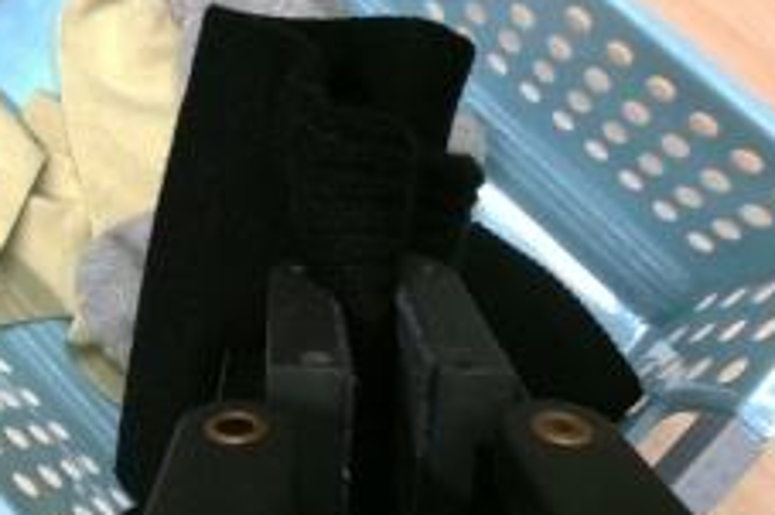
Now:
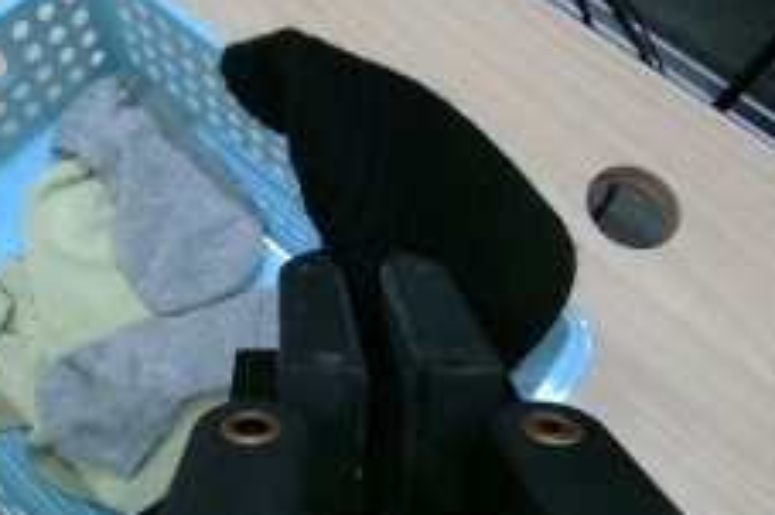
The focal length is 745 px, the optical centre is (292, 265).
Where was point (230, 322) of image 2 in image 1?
hidden
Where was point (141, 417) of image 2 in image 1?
hidden
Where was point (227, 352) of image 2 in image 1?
hidden
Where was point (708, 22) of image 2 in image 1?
out of view
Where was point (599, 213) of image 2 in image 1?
out of view
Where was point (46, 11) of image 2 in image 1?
out of view
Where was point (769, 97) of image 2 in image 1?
out of view
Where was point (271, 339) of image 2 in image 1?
hidden
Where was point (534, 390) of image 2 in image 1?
out of view
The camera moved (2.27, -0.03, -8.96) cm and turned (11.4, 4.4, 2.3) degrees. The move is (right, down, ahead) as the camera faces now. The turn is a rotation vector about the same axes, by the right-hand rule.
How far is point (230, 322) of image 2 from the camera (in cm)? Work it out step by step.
In image 1: hidden, so can't triangulate
Depth by eye ≈ 35.3 cm
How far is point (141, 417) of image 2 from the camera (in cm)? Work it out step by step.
In image 1: hidden, so can't triangulate
Depth by eye ≈ 32.2 cm
